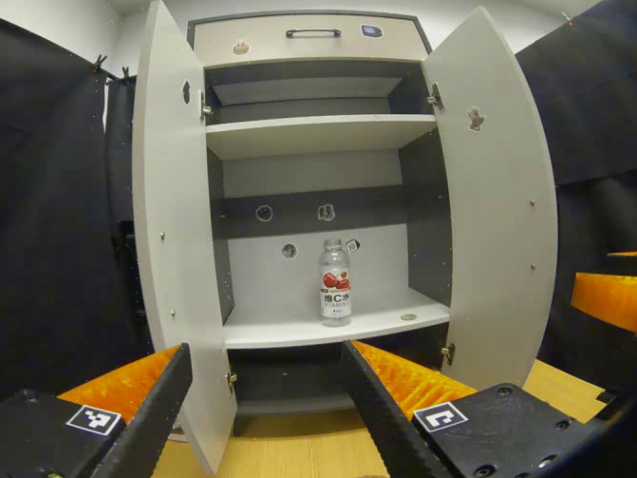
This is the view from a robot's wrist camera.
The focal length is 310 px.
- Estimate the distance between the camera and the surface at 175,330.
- I'd say 29.1cm.
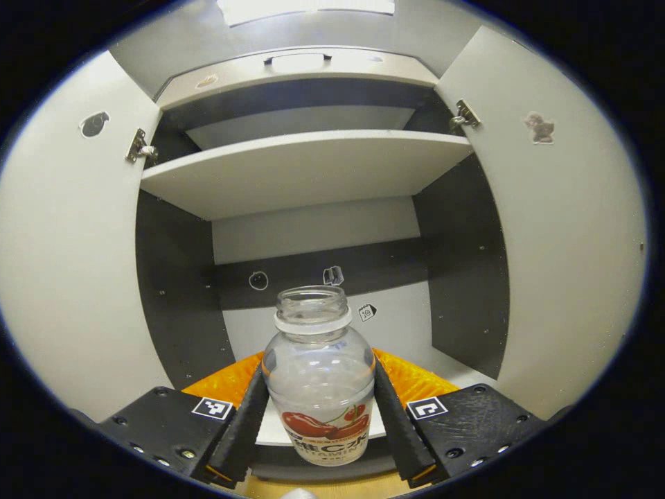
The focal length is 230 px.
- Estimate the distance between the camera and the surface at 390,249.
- I'd say 48.5cm.
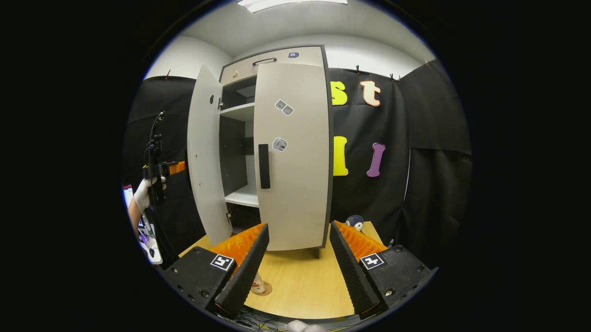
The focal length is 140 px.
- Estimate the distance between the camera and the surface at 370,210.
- I'd say 98.3cm.
